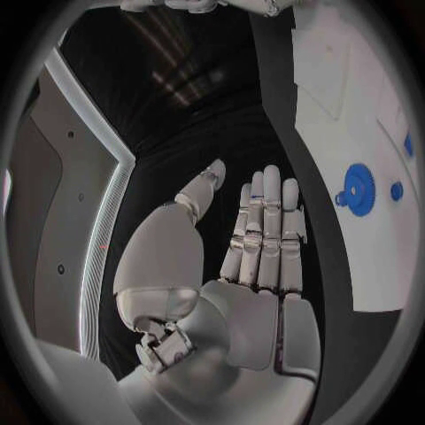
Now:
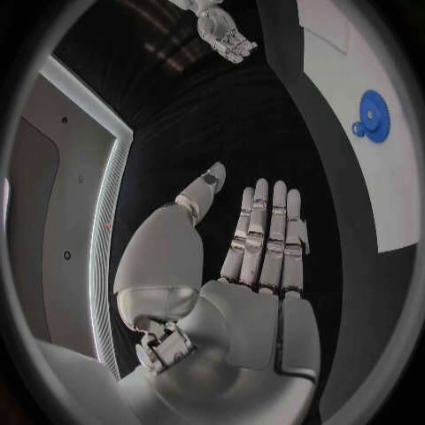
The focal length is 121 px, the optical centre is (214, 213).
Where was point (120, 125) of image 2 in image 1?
[124, 149]
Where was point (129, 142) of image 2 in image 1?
[131, 169]
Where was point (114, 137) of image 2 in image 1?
[117, 161]
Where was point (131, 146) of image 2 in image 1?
[132, 173]
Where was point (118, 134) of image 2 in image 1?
[120, 158]
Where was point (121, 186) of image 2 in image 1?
[120, 211]
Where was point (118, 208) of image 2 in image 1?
[114, 233]
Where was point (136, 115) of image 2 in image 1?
[140, 143]
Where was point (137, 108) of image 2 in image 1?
[141, 136]
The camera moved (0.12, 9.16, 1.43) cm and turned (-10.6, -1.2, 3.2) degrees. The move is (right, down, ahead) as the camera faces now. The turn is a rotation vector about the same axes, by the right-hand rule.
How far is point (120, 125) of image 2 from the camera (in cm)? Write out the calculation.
Match in image 1: (124, 149)
Lens distortion: too large to triangulate
Depth ≈ 116.4 cm
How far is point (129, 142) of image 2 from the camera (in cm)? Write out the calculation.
Match in image 1: (131, 169)
Lens distortion: too large to triangulate
Depth ≈ 139.1 cm
